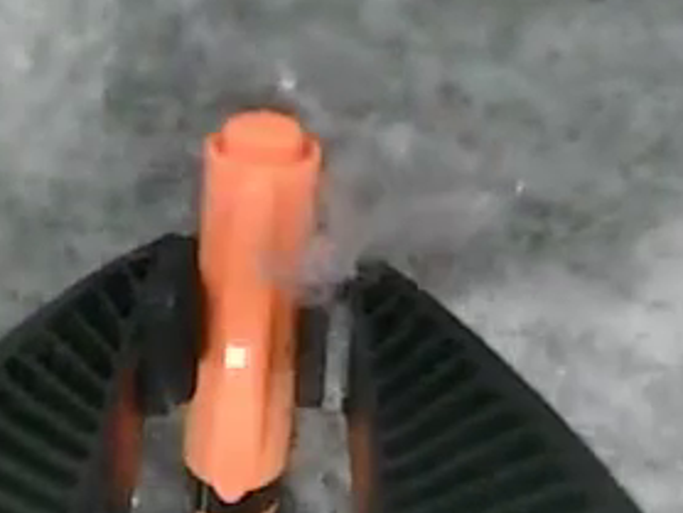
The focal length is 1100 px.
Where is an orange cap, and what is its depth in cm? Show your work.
Pixel: (259, 160)
Opposite edges: (239, 498), (265, 111)
Size in the image = sqrt((265 - 239)**2 + (498 - 111)**2) = 388 px
Physical size ~ 4.2 cm
Depth = focal length * physical size / size in the image = 1100 * 4.2 / 388 = 11.9 cm
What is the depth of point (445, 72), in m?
0.11
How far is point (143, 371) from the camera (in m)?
0.11
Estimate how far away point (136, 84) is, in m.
0.12
